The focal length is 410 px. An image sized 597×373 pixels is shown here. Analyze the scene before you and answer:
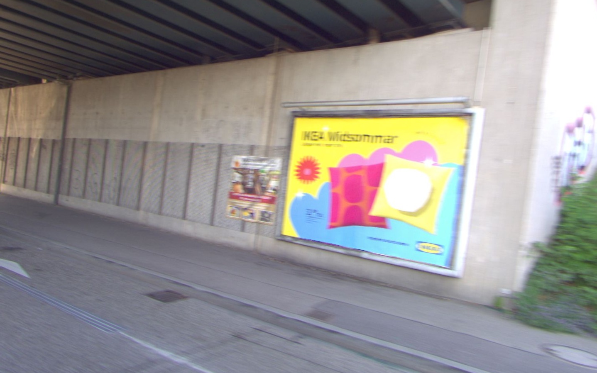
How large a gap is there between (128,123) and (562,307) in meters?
11.9

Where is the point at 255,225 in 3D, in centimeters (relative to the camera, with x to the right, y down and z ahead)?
(-102, 89, 961)

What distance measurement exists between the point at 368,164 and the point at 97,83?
10.6 m

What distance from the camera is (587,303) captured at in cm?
633

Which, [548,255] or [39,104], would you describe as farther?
[39,104]

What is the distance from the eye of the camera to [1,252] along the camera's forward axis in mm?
7302

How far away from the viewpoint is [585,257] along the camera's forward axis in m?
6.77

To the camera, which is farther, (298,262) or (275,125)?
(275,125)

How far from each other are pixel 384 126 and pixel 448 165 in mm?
1402

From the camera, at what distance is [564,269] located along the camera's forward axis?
668 cm

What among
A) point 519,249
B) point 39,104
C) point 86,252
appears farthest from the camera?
point 39,104

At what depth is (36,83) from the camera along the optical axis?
66.6 feet

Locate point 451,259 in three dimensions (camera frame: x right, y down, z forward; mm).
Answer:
(2566, 1199, 6956)

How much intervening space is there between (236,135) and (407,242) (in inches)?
194

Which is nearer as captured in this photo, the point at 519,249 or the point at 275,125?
the point at 519,249

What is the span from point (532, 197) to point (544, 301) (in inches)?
62.7

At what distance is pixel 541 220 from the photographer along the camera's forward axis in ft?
23.2

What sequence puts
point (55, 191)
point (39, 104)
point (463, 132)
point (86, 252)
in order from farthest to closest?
point (39, 104)
point (55, 191)
point (86, 252)
point (463, 132)

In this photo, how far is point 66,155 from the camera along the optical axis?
48.3ft

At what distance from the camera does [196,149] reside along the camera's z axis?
35.7 ft

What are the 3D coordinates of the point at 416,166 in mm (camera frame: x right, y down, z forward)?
(2109, -331, 7428)

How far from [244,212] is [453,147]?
4842 mm

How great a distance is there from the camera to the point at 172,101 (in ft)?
38.1
